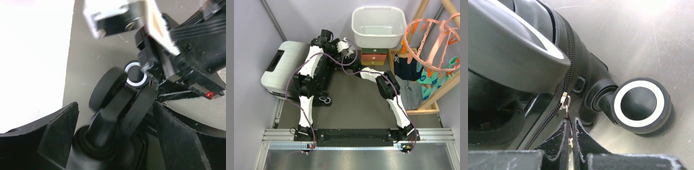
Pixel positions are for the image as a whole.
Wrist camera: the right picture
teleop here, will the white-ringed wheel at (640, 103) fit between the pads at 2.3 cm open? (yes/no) No
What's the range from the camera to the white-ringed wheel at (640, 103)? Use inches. ~6.4 in
